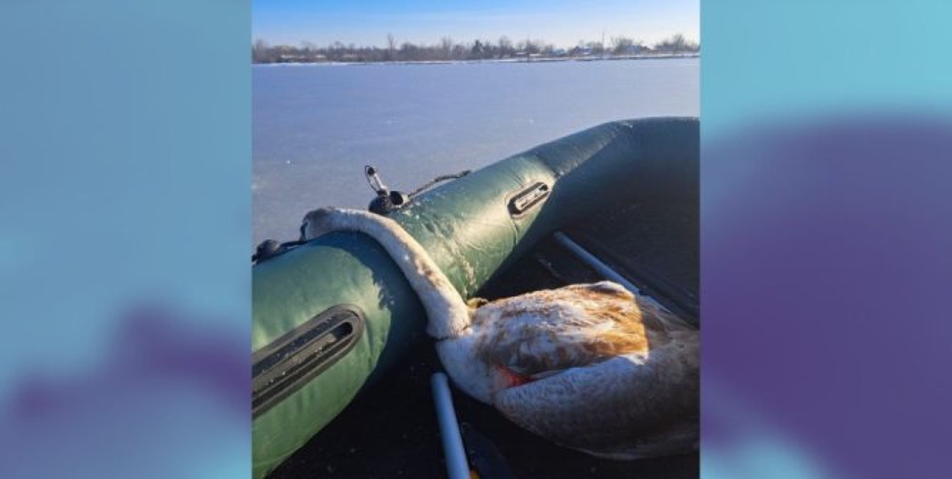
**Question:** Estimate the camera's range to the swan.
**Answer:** 1.77 metres

